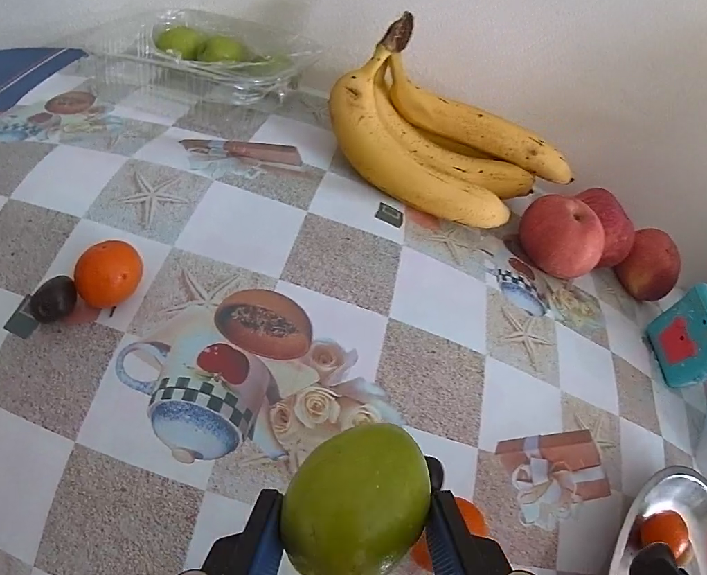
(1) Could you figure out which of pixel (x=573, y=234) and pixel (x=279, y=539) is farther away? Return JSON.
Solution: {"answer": "pixel (x=573, y=234)"}
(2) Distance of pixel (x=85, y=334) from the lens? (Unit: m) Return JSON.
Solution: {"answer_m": 0.187}
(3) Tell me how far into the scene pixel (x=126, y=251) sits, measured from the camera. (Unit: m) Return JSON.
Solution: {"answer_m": 0.192}
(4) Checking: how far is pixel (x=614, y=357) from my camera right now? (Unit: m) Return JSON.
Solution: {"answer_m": 0.312}
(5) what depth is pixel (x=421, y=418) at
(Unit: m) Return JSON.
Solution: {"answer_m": 0.218}
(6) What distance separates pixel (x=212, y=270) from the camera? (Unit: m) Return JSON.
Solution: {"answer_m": 0.233}
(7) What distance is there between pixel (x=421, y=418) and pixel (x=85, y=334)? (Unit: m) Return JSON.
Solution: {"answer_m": 0.185}
